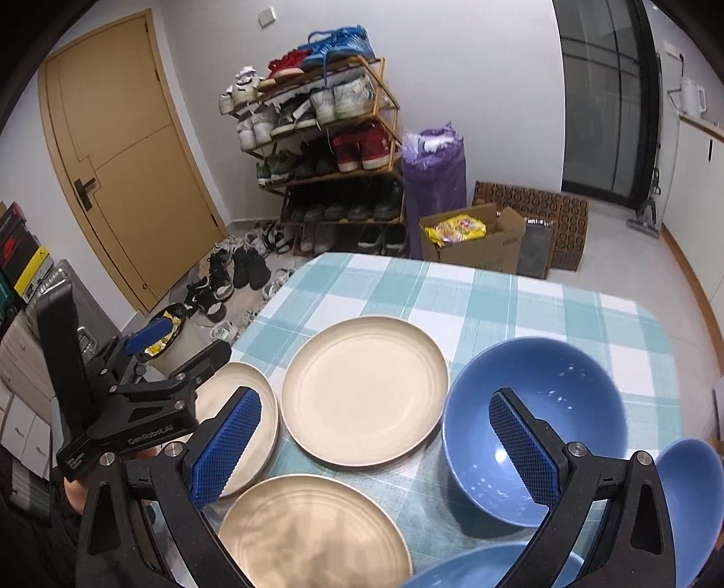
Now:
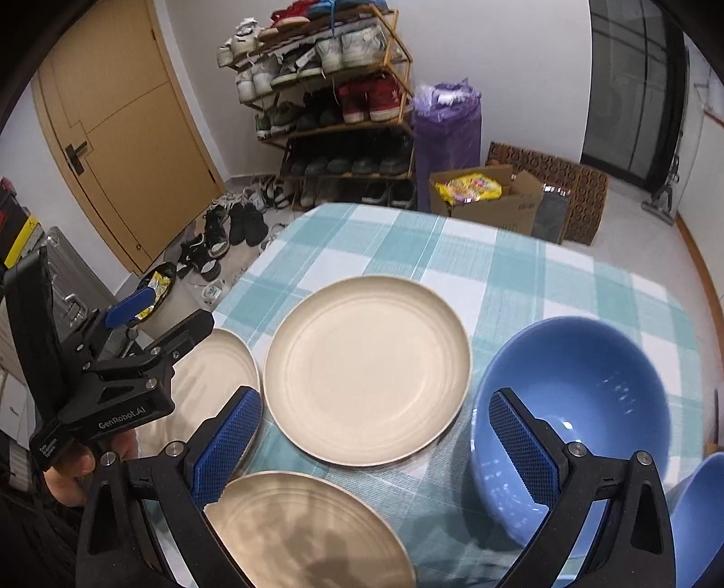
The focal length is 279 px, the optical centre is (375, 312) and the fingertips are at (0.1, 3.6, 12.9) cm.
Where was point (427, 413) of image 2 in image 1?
[416, 424]
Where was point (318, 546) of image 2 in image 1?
[322, 540]
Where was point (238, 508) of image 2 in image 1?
[254, 511]
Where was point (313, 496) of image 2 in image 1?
[321, 495]
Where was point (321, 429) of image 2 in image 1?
[329, 439]
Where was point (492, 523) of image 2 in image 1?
[477, 514]
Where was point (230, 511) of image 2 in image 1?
[247, 515]
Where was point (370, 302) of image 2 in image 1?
[366, 338]
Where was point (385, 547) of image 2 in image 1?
[385, 537]
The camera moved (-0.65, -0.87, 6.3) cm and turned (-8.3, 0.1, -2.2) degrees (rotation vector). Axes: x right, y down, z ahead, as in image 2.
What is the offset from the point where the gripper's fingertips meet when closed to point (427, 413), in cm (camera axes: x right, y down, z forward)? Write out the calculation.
Same point in image 1: (416, 424)
Lens distortion: too large to triangulate
Estimated depth ≈ 23.1 cm
Right of the camera ≈ 4.6 cm
Down from the camera ≈ 8.8 cm
Offset = (right, down, depth) - fingertips = (4.6, 8.8, 23.1) - (0.1, 3.6, 12.9) = (4.5, 5.2, 10.2) cm
If I closed now, would that point be between the fingertips? no
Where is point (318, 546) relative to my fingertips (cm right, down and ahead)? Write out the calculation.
Same point in image 1: (322, 540)
Lens distortion: too large to triangulate
Estimated depth ≈ 16.6 cm
Right of the camera ≈ -4.7 cm
Down from the camera ≈ 19.3 cm
Offset = (right, down, depth) - fingertips = (-4.7, 19.3, 16.6) - (0.1, 3.6, 12.9) = (-4.8, 15.7, 3.7) cm
If I closed now, would that point be between the fingertips? no
